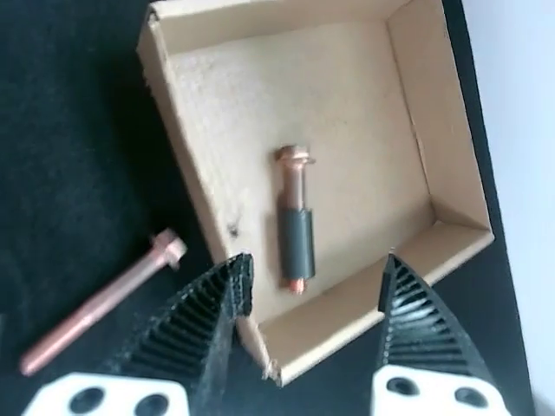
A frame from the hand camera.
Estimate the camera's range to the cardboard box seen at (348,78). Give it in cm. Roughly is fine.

Around 25 cm.

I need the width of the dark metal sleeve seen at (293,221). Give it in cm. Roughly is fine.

It measures about 2 cm.

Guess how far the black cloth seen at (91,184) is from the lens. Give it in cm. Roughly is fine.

Its depth is about 18 cm.

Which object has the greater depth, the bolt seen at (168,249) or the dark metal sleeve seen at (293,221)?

The dark metal sleeve lies farther out.

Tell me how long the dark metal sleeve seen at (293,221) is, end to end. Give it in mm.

Best guess, 39 mm.

